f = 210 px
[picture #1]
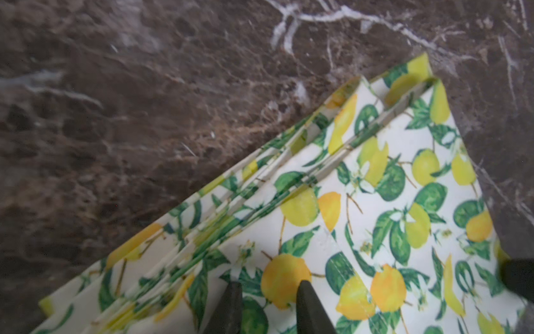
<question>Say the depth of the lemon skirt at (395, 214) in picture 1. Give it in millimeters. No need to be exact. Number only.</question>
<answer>120</answer>
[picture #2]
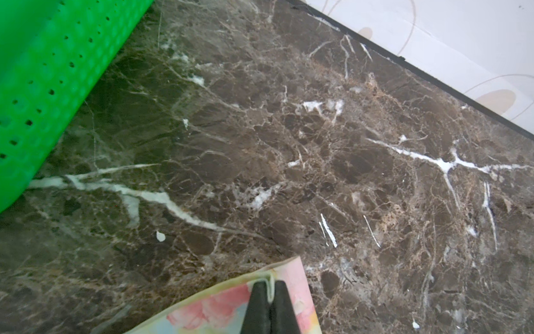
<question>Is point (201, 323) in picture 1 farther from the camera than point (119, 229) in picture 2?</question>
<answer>No.</answer>
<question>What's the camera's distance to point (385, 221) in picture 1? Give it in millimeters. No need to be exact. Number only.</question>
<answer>117</answer>
